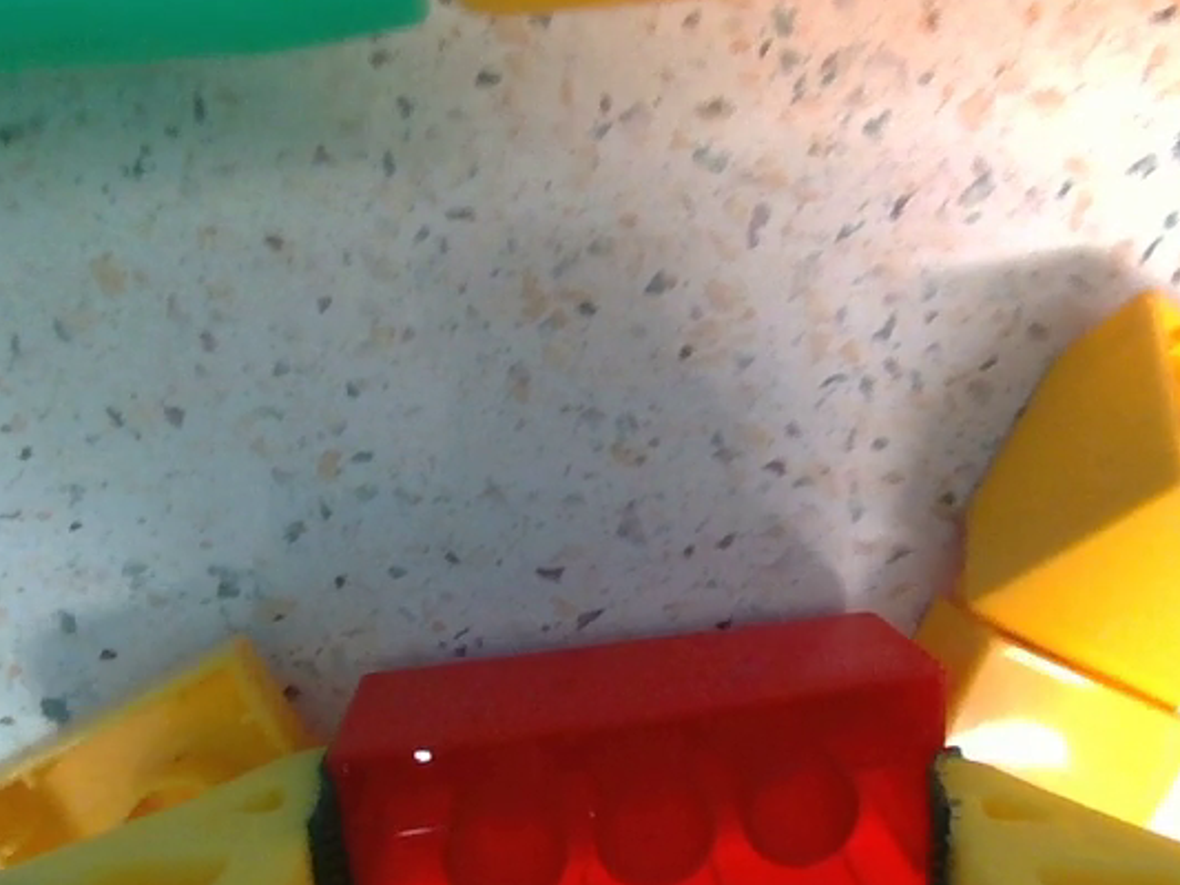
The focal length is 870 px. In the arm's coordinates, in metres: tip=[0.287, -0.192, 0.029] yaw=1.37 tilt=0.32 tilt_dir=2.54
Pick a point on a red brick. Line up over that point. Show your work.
Red brick: at (636, 808)
Going straight down, the gripper lands at: (635, 812)
Offset right in the picture: about -0.001 m
Offset up in the picture: about 0.005 m
Picture right, in the arm's axes = (cos(yaw), sin(yaw)) = (cos(1.37), sin(1.37)) = (0.199, 0.980)
Picture up, in the arm's axes = (-sin(yaw), cos(yaw)) = (-0.980, 0.199)
Move = offset right * picture right + offset up * picture up = -0.001 * (0.199, 0.980) + 0.005 * (-0.980, 0.199) = (-0.005, 0.000) m
New position = tip + move = (0.287, -0.192) + (-0.005, 0.000) = (0.282, -0.192) m
Distance to move = sqrt((-0.005)^2 + 0.000^2) = 0.005 m
Already lined up (within 0.02 m)? 0.005 < 0.02, so yes
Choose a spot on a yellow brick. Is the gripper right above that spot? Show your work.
Yellow brick: at (1145, 523)
Going straight down, the gripper lands at: (635, 812)
Offset right in the picture: about 0.049 m
Offset up in the picture: about 0.032 m
Picture right, in the arm's axes = (cos(yaw), sin(yaw)) = (cos(1.37), sin(1.37)) = (0.199, 0.980)
Picture up, in the arm's axes = (-sin(yaw), cos(yaw)) = (-0.980, 0.199)
Move = offset right * picture right + offset up * picture up = 0.049 * (0.199, 0.980) + 0.032 * (-0.980, 0.199) = (-0.022, 0.054) m
New position = tip + move = (0.287, -0.192) + (-0.022, 0.054) = (0.265, -0.138) m
Distance to move = sqrt((-0.022)^2 + 0.054^2) = 0.058 m
Lined up (within 0.02 m)? 0.058 >= 0.02, so no
